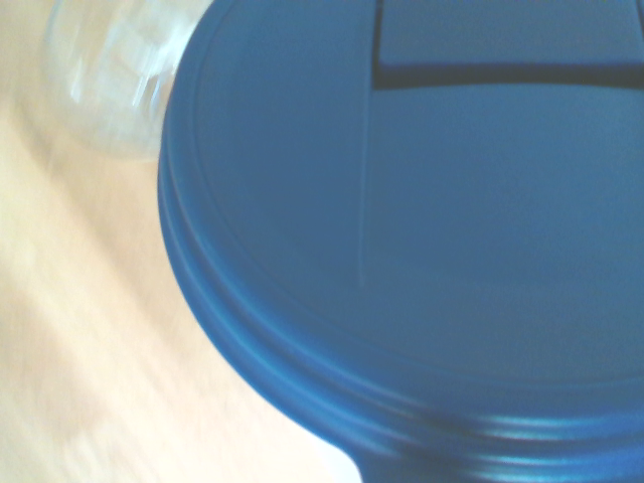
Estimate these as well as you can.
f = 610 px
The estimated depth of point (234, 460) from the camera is 0.434 m.
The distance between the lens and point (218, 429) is 0.433 m.
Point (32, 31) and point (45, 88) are 0.038 m apart.
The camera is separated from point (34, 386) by 0.424 m.
